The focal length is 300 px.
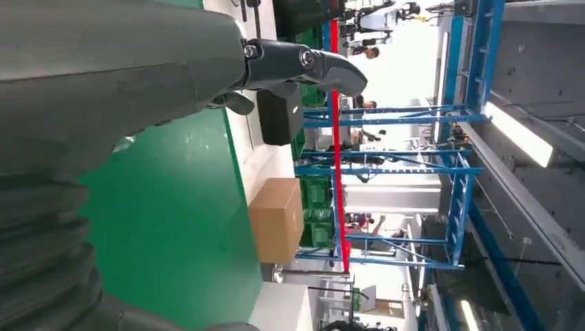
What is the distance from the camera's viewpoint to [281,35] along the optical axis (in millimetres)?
1630

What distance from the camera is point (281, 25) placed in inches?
61.98

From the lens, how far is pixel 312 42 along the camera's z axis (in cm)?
216.7
